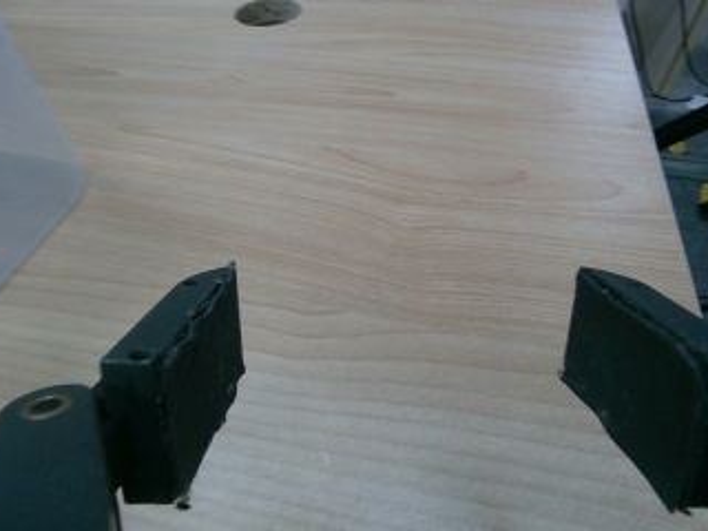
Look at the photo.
Of pixel (483, 386) and pixel (209, 23), the one nearer the lens is pixel (483, 386).
Of pixel (465, 405) and pixel (169, 348), the one with the larger depth is pixel (465, 405).
Weighing pixel (412, 375) against pixel (217, 118) for camera distance, the nearer is pixel (412, 375).
From where the picture was taken, pixel (490, 436) is about 14.6 cm away.
The distance from pixel (169, 348) to pixel (412, 375) is 10.5 cm.
The distance separating pixel (465, 405) and pixel (483, 386) is roughly 0.9 cm.
As the crow flies, pixel (490, 436) to pixel (217, 118) is 21.5 cm.
